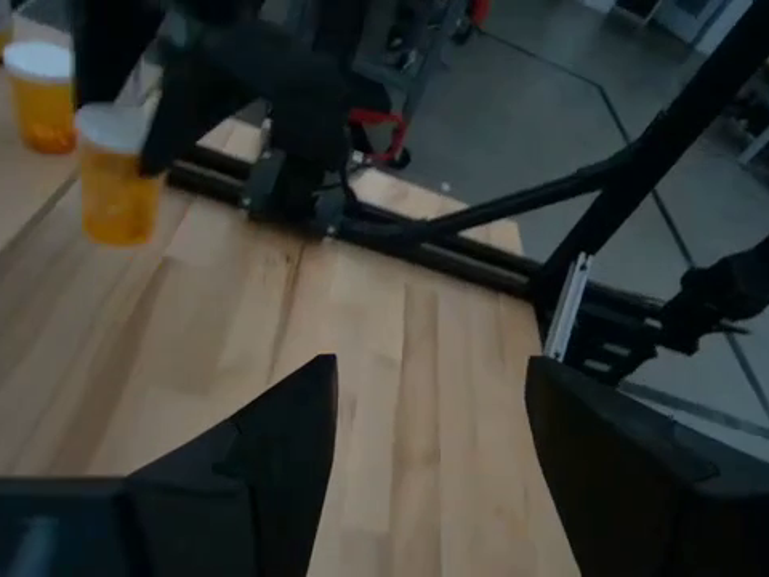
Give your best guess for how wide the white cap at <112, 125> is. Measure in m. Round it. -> About 0.03 meters
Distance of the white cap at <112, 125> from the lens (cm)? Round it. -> About 26 centimeters
